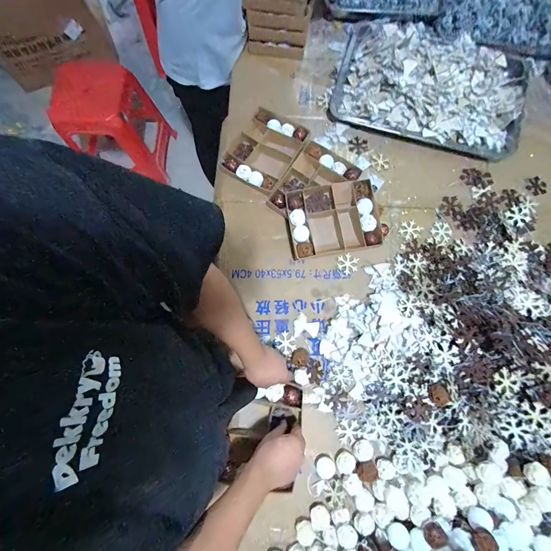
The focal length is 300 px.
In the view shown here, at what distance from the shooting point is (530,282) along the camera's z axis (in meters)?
0.72

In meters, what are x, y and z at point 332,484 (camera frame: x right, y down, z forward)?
(0.121, 0.442, 0.644)

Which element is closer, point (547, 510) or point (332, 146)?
point (547, 510)

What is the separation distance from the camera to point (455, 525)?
57.2 cm

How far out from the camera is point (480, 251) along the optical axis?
0.75 meters

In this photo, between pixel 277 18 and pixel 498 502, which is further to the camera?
pixel 277 18

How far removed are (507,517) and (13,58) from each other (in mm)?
2743

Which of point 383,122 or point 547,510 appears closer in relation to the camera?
point 547,510

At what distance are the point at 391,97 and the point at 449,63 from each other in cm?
18.0

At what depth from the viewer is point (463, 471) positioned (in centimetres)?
62.3

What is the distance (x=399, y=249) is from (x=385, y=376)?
312mm

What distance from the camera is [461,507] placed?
0.59 metres

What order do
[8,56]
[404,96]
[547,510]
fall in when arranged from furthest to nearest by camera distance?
[8,56]
[404,96]
[547,510]

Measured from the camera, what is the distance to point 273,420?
0.67 meters

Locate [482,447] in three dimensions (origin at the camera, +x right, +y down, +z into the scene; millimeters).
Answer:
(426, 354, 627)

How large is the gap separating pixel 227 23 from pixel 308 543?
124.4 centimetres

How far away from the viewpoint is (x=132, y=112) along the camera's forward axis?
1561 millimetres

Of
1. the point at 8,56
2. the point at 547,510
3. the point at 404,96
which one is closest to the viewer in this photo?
the point at 547,510

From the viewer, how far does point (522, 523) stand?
571mm

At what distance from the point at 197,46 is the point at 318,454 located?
1.11 m

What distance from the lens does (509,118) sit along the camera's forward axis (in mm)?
778

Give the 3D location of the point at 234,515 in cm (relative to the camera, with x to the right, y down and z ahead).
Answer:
(-6.1, 35.9, 45.5)

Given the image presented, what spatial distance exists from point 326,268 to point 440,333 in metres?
0.30
